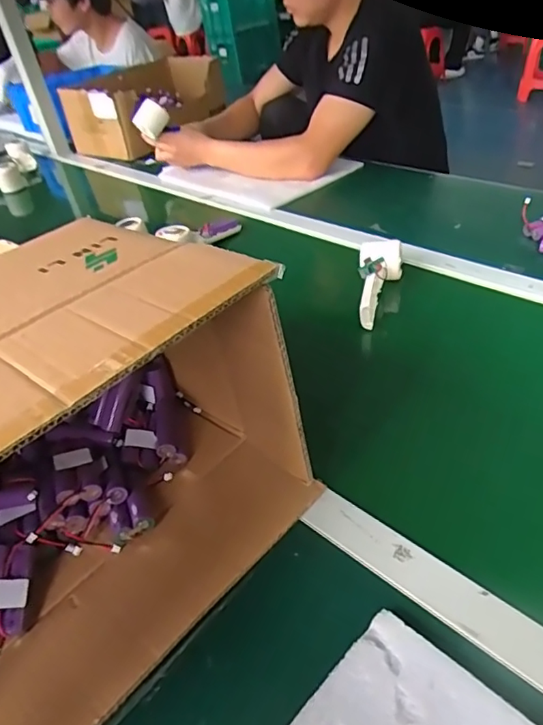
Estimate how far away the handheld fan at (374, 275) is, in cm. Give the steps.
Edges: (372, 241), (372, 330)
Real size ≈ 12.3 cm
Size in the image = 330 − 241 = 89 px
Focal length ≈ 540 px
Depth = focal length × real size / size in the image = 540 × 12.3 / 89 = 74.6 cm
